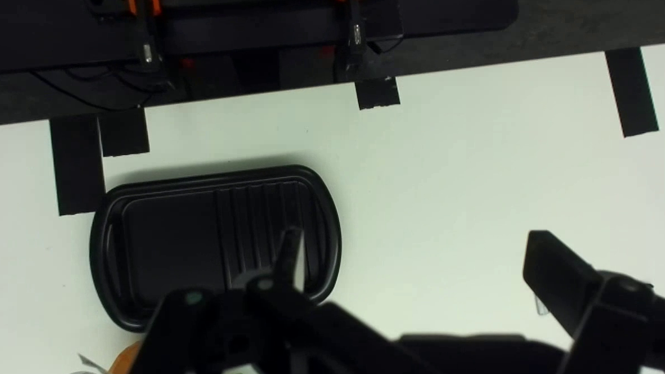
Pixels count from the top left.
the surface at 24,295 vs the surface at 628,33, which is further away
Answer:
surface at 628,33
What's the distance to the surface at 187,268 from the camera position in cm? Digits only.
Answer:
45.6
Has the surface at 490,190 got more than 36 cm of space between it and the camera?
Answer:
Yes.
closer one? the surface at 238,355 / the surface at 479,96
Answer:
surface at 238,355
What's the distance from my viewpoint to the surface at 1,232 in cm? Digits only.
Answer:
43.8
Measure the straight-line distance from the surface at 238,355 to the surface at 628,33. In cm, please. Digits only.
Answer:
181.2
